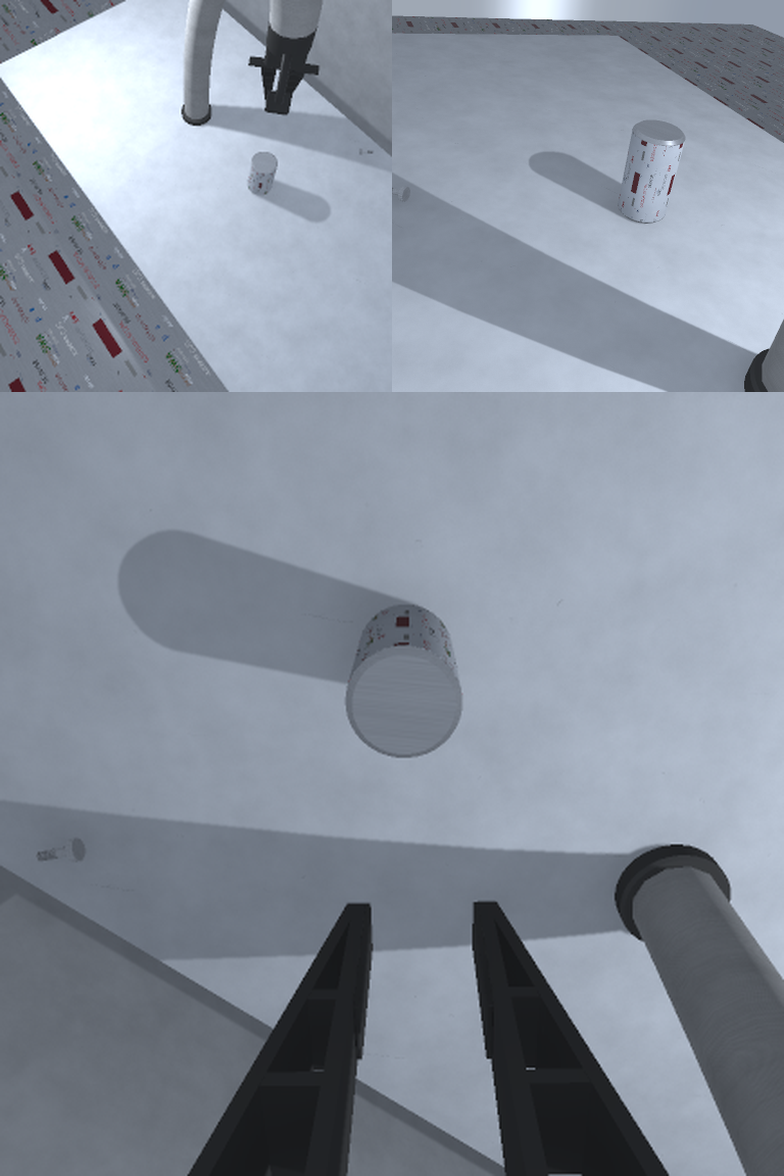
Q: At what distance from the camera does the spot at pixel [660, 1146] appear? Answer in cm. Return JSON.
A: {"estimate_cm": 72.0}
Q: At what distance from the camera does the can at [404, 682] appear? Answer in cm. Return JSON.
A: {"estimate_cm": 39.0}
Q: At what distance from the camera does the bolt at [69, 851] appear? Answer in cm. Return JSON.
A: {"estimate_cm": 56.3}
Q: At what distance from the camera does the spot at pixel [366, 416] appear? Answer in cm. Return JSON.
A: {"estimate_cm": 44.4}
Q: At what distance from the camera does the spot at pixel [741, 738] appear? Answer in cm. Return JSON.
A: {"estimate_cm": 52.7}
